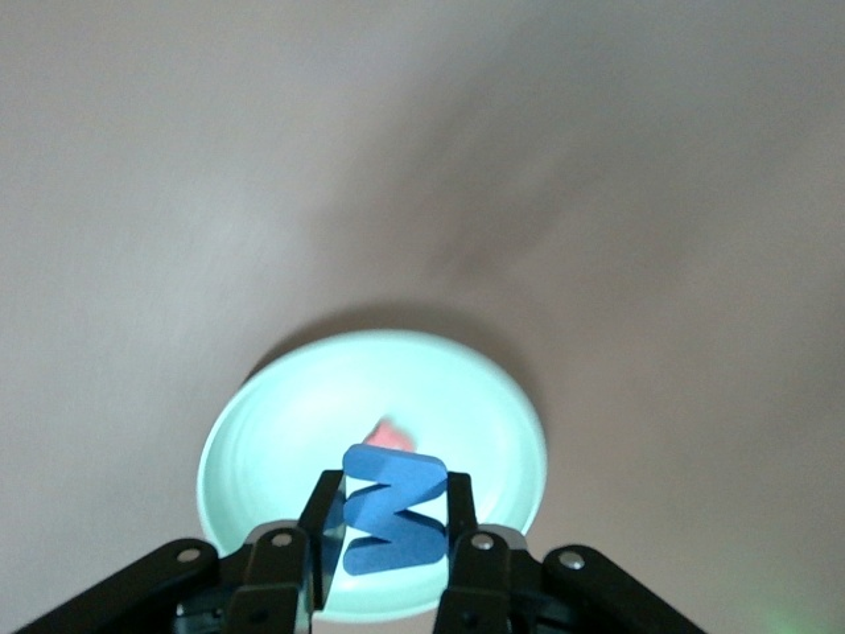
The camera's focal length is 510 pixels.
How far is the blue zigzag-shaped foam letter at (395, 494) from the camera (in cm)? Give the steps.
Actual size ≈ 3.5 cm
Opposite edges: (395, 449), (395, 569)
Size in the image = 569 − 449 = 120 px
Depth = focal length × actual size / size in the image = 510 × 3.5 / 120 = 14.9 cm
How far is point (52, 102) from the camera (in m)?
0.23
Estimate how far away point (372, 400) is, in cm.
29.5
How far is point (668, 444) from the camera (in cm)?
34.3
